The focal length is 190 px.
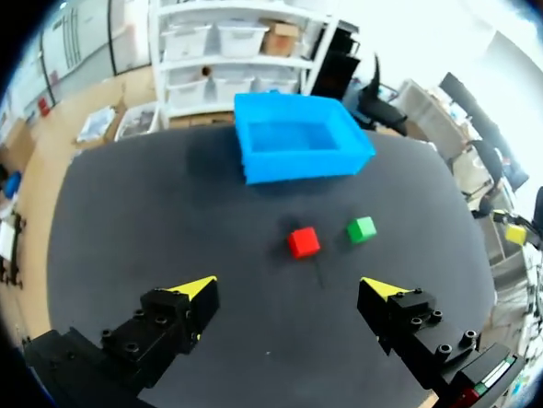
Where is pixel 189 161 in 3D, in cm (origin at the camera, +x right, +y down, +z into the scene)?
(-14.1, -7.2, 30.6)

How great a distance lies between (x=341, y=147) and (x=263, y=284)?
0.311 m

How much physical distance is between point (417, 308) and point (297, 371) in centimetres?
21.3

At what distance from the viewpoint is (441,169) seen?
1.611 ft

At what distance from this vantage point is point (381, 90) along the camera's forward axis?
148.1cm

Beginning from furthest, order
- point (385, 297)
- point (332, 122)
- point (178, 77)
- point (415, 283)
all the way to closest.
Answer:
point (178, 77), point (332, 122), point (415, 283), point (385, 297)

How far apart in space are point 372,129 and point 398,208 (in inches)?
62.42

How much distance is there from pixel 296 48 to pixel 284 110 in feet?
4.007

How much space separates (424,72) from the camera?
1546mm

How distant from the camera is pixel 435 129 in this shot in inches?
76.88

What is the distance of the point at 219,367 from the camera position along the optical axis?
0.167 m

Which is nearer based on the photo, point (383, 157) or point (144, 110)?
point (383, 157)

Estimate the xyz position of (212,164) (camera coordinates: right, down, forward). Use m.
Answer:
(-0.100, -0.066, 0.311)

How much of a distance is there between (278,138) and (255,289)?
0.277m

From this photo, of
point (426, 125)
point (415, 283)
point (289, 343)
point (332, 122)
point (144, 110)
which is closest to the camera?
point (289, 343)

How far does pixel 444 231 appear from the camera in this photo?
1.132 feet

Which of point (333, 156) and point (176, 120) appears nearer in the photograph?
point (333, 156)

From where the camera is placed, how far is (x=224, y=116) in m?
1.401

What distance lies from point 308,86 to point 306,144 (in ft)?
4.102

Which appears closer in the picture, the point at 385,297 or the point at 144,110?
the point at 385,297

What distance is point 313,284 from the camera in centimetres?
24.3

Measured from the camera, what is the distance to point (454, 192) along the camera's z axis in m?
0.447

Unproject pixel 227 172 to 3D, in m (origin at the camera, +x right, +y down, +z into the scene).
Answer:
(-0.071, -0.051, 0.308)
